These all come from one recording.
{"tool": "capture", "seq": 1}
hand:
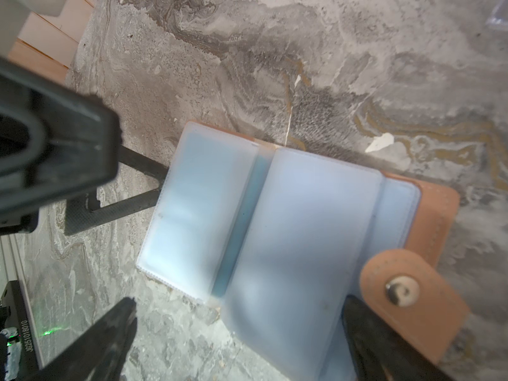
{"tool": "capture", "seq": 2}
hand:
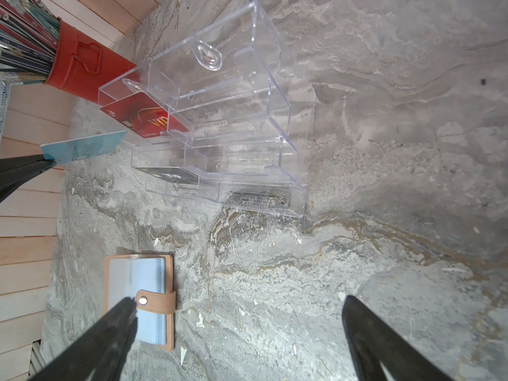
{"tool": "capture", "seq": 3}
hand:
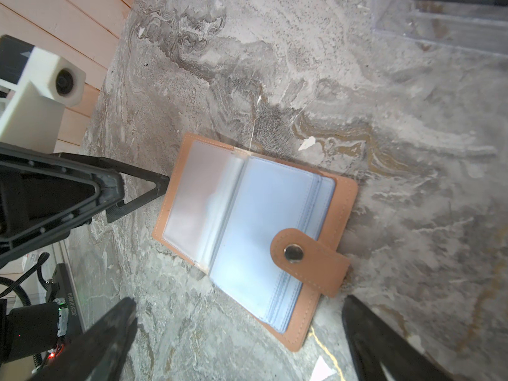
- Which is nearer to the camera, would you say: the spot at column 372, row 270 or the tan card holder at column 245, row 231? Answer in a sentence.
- Pretty sure it's the spot at column 372, row 270.
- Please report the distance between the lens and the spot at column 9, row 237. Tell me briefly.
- Somewhere near 0.10 m.
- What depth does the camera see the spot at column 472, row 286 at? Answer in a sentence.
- I'd say 0.10 m.
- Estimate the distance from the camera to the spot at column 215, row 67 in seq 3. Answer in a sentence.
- I'd say 0.23 m.
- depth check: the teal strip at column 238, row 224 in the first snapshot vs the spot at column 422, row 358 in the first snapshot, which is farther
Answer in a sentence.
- The teal strip at column 238, row 224 in the first snapshot is further away.
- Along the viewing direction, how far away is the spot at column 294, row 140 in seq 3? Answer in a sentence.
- The spot at column 294, row 140 in seq 3 sits about 0.16 m away.
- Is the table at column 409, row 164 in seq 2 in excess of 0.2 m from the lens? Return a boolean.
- false
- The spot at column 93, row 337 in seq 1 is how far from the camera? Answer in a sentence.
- The spot at column 93, row 337 in seq 1 sits about 0.07 m away.
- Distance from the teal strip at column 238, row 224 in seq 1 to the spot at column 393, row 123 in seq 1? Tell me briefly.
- Best guess: 0.09 m.
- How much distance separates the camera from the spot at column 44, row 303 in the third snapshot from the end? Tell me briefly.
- About 0.24 m.
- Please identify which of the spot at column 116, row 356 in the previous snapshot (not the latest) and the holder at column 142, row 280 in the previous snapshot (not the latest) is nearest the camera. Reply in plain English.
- Going with the spot at column 116, row 356 in the previous snapshot (not the latest).
